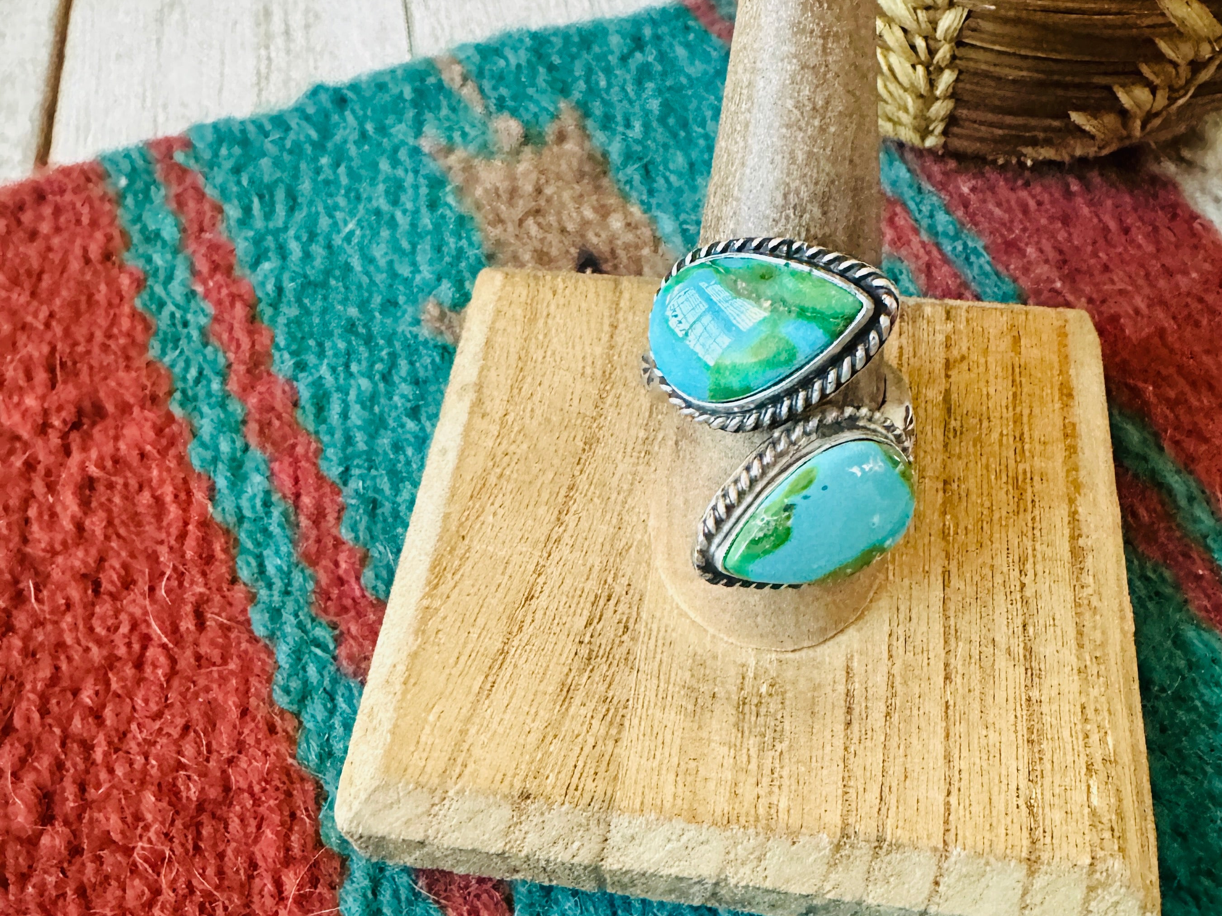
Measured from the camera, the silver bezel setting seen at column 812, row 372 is 7.0 in away.
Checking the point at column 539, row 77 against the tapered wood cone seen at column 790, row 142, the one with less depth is the tapered wood cone seen at column 790, row 142.
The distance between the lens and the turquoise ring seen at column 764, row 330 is 6.9 in.
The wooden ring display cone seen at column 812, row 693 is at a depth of 7.9 in.
